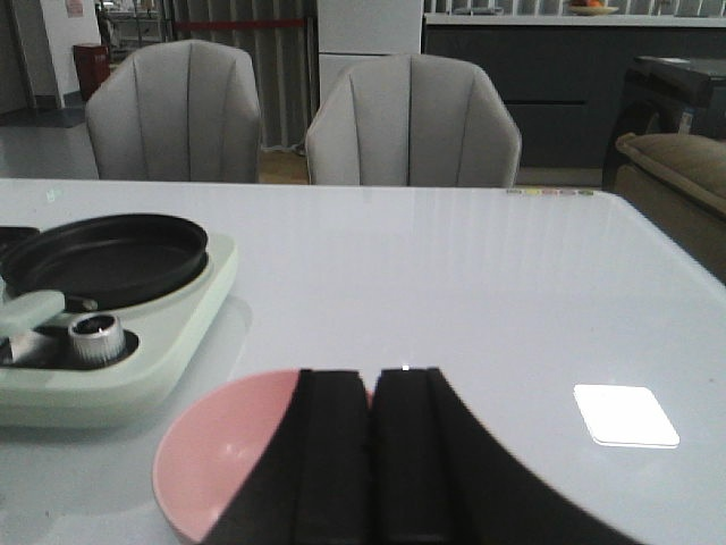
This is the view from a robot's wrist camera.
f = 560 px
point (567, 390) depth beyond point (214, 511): 119 millimeters
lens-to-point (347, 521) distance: 74 millimeters
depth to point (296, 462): 84 millimeters
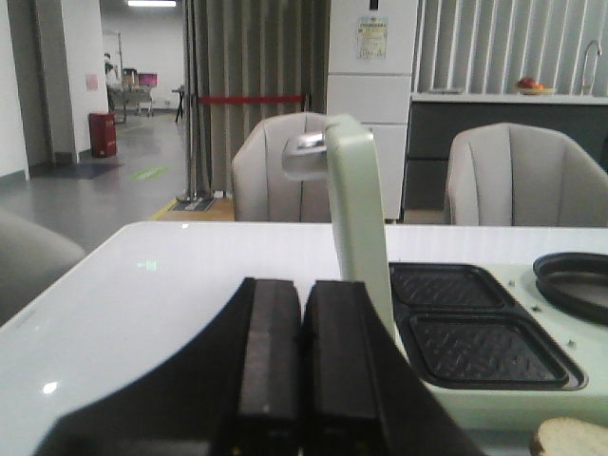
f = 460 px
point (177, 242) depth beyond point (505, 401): 475 millimeters
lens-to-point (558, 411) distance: 355 millimeters
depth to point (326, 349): 86 millimeters
